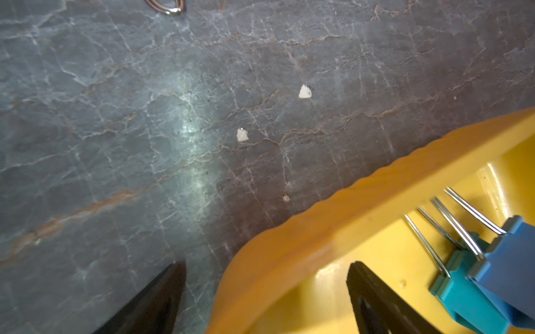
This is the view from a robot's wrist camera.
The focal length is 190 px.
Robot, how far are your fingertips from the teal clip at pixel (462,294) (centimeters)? 13.5cm
